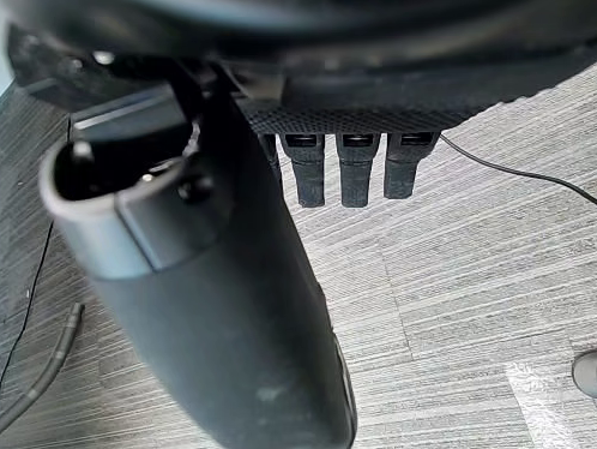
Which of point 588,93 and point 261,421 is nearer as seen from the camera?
point 261,421

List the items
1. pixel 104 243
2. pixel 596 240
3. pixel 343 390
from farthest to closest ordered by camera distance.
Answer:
pixel 596 240, pixel 343 390, pixel 104 243

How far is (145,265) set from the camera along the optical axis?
51 mm

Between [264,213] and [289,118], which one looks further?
[289,118]

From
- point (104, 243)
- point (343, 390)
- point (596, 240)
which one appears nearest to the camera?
point (104, 243)

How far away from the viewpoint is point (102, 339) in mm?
1191

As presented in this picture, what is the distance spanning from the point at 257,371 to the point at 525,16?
65 mm

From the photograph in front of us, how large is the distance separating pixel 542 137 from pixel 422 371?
0.445 metres

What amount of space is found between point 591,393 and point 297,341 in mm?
617

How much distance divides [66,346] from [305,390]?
142.9cm

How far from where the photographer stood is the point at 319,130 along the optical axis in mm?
93

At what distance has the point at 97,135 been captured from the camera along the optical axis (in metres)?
0.056

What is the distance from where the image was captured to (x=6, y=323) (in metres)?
1.544

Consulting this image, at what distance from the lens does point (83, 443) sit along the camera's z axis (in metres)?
1.159

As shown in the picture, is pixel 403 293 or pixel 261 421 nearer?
pixel 261 421

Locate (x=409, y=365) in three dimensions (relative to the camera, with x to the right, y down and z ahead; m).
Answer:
(0.200, 0.256, 0.633)

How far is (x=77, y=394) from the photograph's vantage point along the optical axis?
47.94 inches

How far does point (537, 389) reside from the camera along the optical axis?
0.514 m

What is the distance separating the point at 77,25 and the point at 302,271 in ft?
0.155

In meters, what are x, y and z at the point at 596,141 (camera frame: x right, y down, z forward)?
(0.453, -0.128, 0.513)

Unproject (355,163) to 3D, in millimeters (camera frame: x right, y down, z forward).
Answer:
(23, -24, 145)

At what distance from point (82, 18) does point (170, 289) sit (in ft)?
0.116

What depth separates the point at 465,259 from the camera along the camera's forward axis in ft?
1.975
